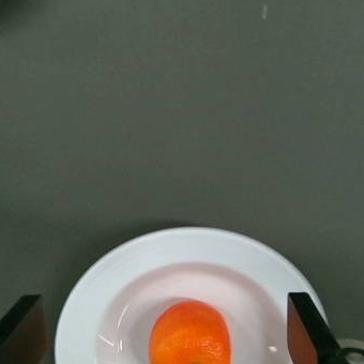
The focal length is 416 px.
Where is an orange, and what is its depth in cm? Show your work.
Location: (191, 349)
Edges: (149, 348), (230, 348)
Size in pixels = 230 − 149 = 81 px
Physical size ≈ 6.3 cm
Depth = focal length × physical size ÷ size in pixels = 416 × 6.3 ÷ 81 = 32.4 cm
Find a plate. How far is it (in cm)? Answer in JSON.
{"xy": [90, 315], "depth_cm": 33.1}
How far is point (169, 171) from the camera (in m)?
0.341
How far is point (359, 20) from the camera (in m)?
0.322
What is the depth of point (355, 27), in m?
0.322
